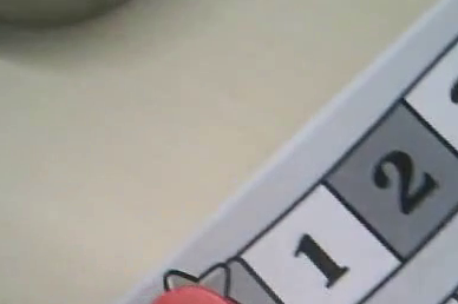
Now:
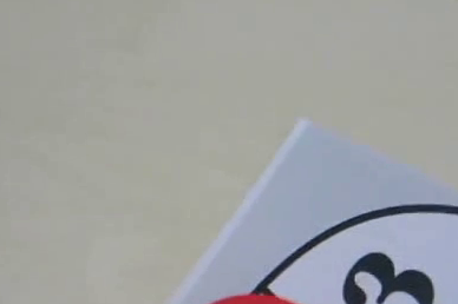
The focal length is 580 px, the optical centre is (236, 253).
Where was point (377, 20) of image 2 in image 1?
out of view
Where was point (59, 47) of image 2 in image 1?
out of view
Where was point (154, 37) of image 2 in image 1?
out of view
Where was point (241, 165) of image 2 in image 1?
out of view
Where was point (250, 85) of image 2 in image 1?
out of view
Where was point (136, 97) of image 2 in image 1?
out of view
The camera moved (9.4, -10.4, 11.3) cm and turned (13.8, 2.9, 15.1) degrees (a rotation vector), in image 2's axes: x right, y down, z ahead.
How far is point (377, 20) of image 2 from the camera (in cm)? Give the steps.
Match in image 1: out of view, so can't triangulate
Estimated depth ≈ 19.1 cm
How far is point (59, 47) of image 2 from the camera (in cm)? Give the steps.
Match in image 1: out of view, so can't triangulate
Estimated depth ≈ 20.8 cm
